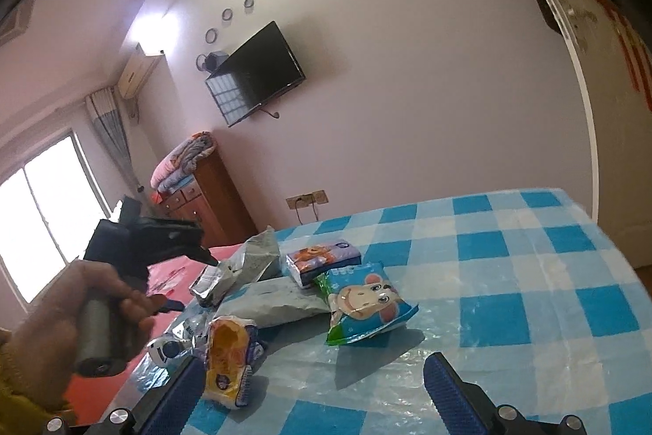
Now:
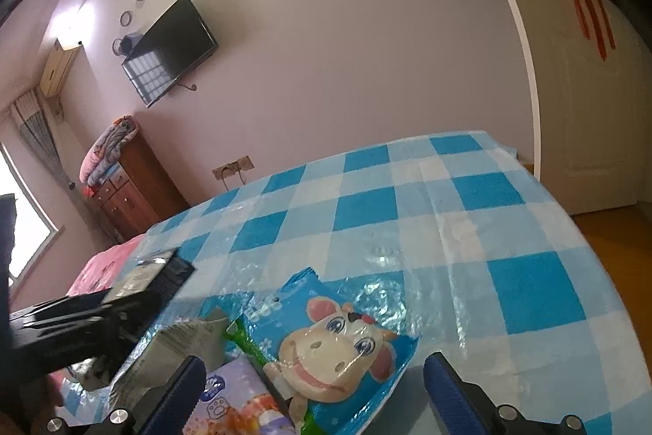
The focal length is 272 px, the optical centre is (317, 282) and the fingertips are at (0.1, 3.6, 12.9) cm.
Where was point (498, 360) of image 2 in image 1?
[588, 353]
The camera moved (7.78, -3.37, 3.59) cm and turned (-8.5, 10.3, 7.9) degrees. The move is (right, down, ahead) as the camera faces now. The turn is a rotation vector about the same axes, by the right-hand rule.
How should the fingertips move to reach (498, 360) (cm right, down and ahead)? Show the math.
In image 1: (588, 353)
Lens distortion: noticeable, but triangulation still works here
With the camera's turn undone = (588, 353) rotated by (8.5, -10.3, -7.9) degrees = (505, 276)
Shift in y = 276 - 360 = -84 px
Pixels from centre = 276 - 282 = -6 px
Depth = (focal length * move down - pixels from centre * move ahead) / shift = (272 * (-3.37) - (-6) * 3.59) / (-84) = (-916.64 - (-21.54)) / (-84) = -895.1 / (-84) = 10.7 cm
Right of the camera ≈ 8.8 cm
Down from the camera ≈ 3.8 cm
From the fingertips = (right, down, depth) - fingertips = (8.8, 3.8, 10.7) - (0.1, 3.6, 12.9) = (8.7, 0.2, -2.2) cm
Between the fingers? no
